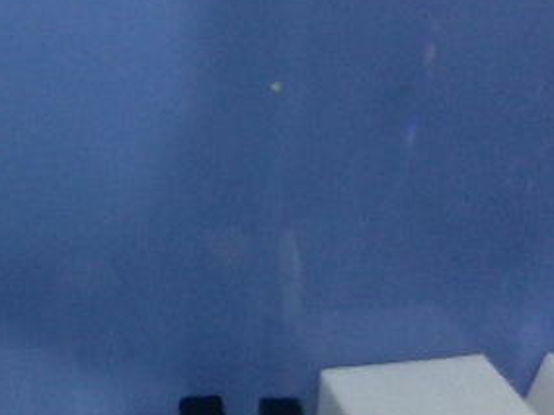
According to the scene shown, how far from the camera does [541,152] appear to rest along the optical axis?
0.163m

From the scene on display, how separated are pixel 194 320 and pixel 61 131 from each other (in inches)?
1.63

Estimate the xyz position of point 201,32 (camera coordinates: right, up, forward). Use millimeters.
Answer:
(-11, 27, 136)

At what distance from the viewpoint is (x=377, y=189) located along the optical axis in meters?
0.156

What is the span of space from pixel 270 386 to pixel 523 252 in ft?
0.170

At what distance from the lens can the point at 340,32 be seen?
0.143m

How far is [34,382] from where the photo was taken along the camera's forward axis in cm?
15.2

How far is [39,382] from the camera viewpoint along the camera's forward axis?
0.499ft

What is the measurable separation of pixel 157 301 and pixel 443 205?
52 mm

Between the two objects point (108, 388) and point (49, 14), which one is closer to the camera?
point (49, 14)

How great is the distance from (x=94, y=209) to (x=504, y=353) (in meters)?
0.084

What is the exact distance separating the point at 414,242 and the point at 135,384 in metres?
0.054

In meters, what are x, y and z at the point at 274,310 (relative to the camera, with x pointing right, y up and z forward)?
(-0.001, -0.018, 0.160)

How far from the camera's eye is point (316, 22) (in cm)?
14.1

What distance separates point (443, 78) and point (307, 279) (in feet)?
0.135

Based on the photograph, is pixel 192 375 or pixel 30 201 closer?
pixel 30 201

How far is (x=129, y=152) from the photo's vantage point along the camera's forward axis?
140mm

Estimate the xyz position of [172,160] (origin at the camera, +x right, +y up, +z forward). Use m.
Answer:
(-0.017, 0.007, 0.143)

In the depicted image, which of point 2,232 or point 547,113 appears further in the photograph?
point 547,113

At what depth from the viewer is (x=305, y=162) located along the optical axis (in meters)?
0.150

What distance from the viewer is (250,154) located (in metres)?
0.147
